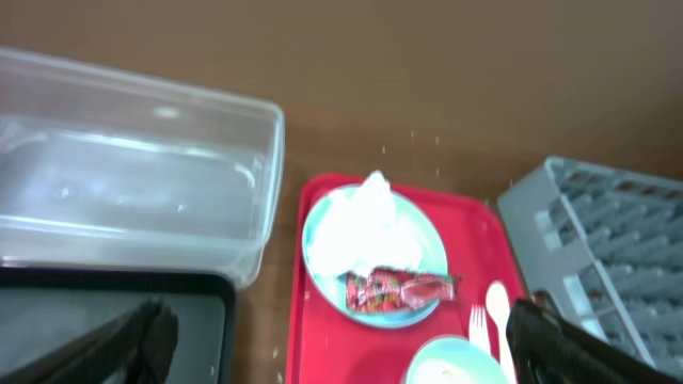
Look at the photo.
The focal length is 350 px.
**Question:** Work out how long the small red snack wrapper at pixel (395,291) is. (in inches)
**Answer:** It comes to about 4.9 in.

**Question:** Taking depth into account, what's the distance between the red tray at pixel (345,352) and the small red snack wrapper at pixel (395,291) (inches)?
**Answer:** Somewhere around 3.4 in.

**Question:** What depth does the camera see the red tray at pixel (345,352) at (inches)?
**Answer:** That's 14.1 in.

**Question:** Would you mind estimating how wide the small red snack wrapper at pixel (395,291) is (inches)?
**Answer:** It's about 1.7 in across.

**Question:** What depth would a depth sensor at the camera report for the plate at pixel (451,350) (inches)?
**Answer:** That's 13.9 in.

